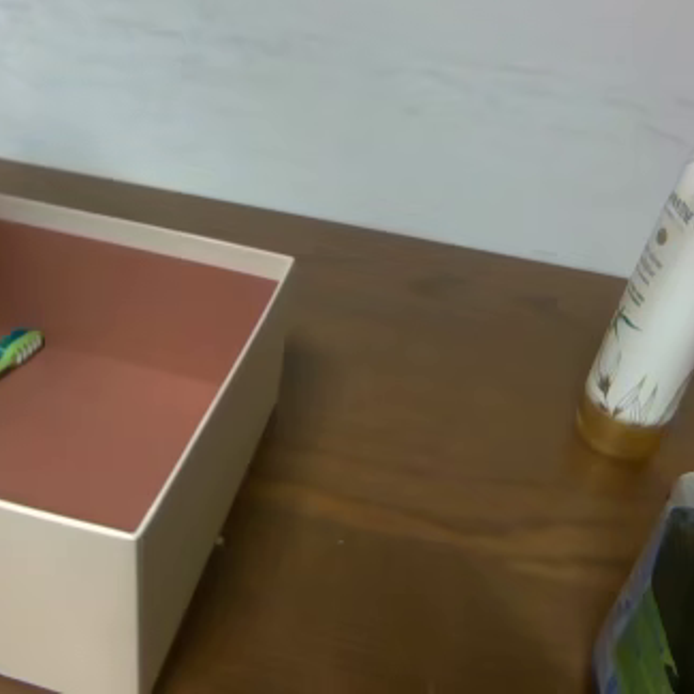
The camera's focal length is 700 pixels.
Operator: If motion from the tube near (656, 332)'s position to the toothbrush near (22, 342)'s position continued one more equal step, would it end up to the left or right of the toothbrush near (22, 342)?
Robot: Left
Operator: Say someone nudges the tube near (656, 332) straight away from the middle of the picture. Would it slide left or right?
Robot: Right
